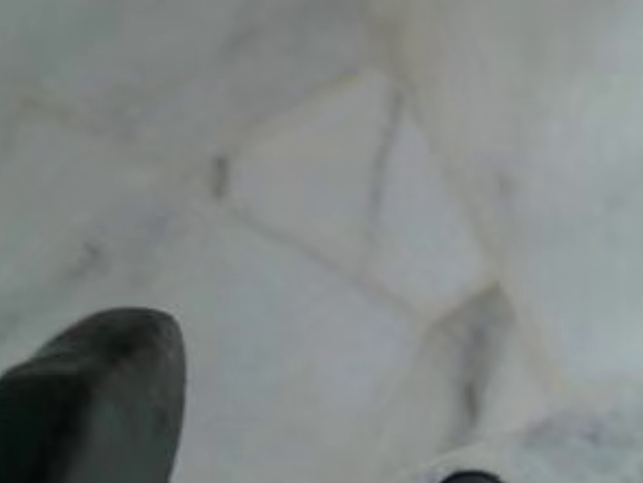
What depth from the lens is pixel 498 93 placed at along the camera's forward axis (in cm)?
65.3

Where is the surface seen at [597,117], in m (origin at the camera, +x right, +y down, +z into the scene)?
(0.197, -0.088, 0.638)

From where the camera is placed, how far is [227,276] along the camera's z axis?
0.675 metres

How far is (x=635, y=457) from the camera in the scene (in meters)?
0.598

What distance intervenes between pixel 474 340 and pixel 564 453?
0.100 m

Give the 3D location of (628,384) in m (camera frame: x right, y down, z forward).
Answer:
(0.213, 0.099, 0.606)

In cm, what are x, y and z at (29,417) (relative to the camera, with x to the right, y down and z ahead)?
(-2.3, 1.4, 7.0)

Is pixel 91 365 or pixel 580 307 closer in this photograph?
pixel 91 365

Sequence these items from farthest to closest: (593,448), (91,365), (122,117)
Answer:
1. (122,117)
2. (593,448)
3. (91,365)

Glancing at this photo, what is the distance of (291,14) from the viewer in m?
0.690

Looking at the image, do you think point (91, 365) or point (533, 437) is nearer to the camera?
point (91, 365)

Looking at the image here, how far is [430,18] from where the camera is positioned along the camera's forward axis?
2.195 ft

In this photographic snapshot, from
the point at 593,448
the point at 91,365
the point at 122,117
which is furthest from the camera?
the point at 122,117

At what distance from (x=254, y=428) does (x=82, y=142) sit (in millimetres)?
264

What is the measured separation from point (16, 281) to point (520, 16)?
1.429 ft

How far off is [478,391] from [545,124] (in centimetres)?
19.7

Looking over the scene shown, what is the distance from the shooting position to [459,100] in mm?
657

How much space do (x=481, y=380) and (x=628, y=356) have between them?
0.340ft

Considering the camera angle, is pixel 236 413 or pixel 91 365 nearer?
pixel 91 365

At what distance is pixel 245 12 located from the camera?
70.0 centimetres

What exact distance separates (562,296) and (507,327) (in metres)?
0.044

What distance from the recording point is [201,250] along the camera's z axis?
2.237 ft

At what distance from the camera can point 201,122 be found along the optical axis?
695mm
